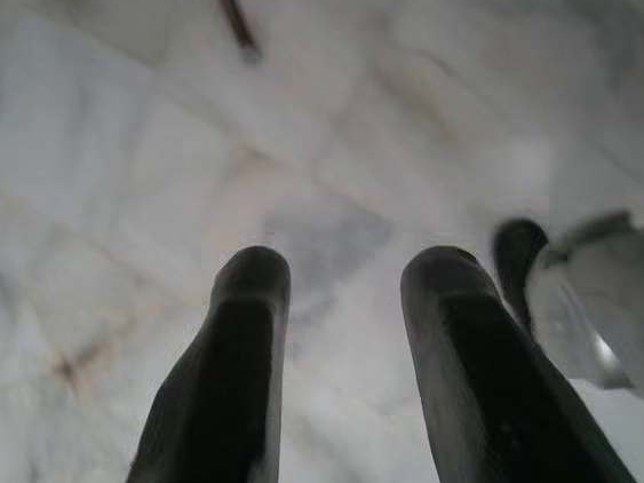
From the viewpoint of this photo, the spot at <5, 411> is 77 cm away.
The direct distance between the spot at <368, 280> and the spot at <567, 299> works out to 33 cm.
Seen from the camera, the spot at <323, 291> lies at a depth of 62 cm.
